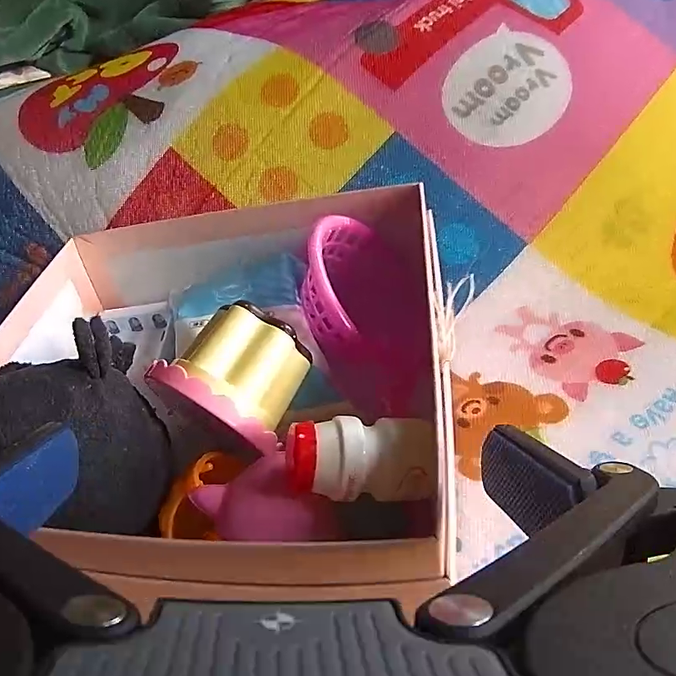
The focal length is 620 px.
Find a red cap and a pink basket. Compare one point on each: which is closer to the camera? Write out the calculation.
Red cap: at (299, 434), depth ~ 17.9 cm
Pink basket: at (363, 302), depth ~ 26.0 cm
Comparison: 17.9 < 26.0
Closer: red cap
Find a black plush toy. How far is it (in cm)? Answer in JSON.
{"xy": [123, 487], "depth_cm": 18.8}
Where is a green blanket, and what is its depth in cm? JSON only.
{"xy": [62, 9], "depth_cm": 80.3}
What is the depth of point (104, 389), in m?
0.197
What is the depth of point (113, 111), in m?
0.400
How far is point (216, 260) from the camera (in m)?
0.319
